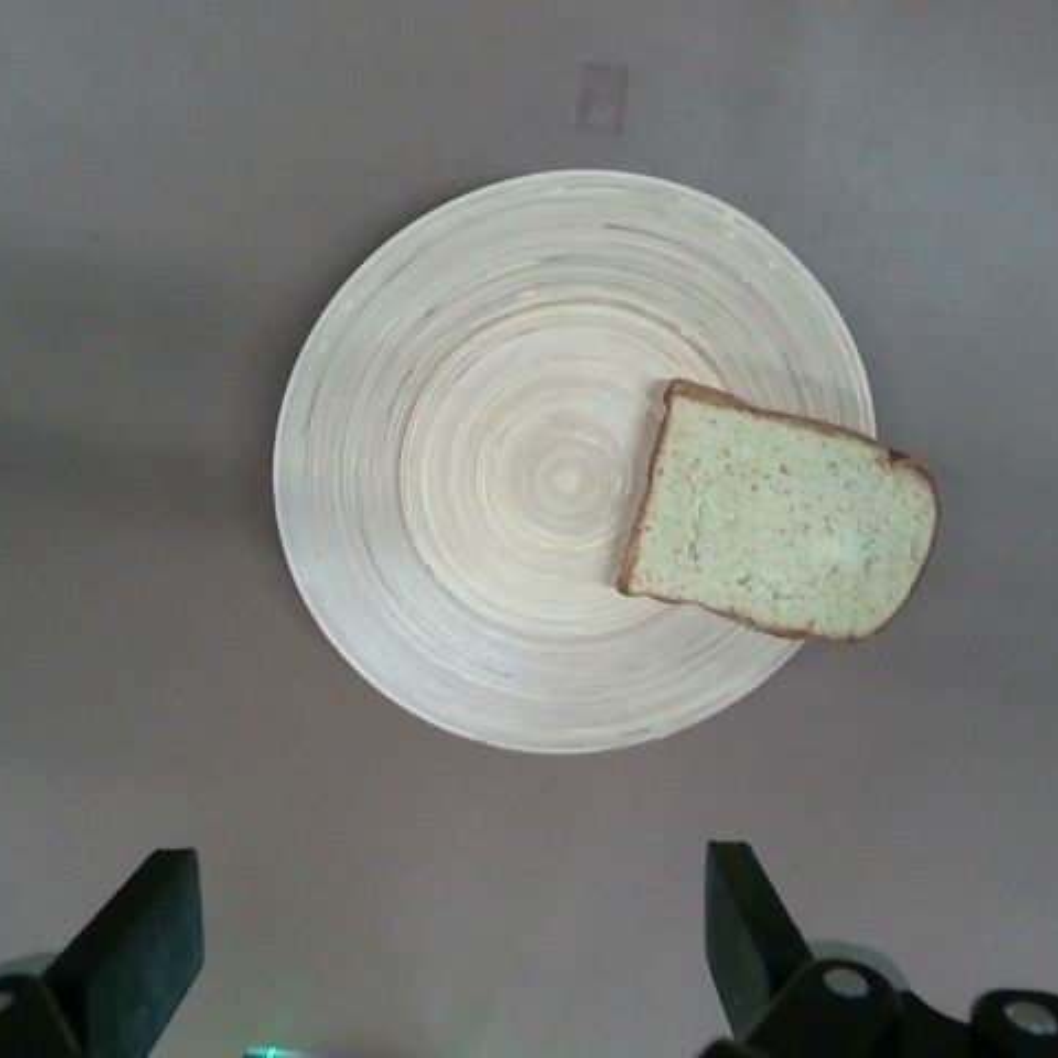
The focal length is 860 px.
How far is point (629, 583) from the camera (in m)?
0.457
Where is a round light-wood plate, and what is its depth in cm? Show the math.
Position in the image: (461, 488)
Edge pixels: (464, 737), (661, 180)
Span in the image = sqrt((661 - 464)^2 + (737 - 180)^2) = 591 px
True span: about 30.2 cm
Distance from the camera = focal length * true span / span in the image = 860 * 30.2 / 591 = 43.9 cm
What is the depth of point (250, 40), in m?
0.383
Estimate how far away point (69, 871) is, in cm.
53.7
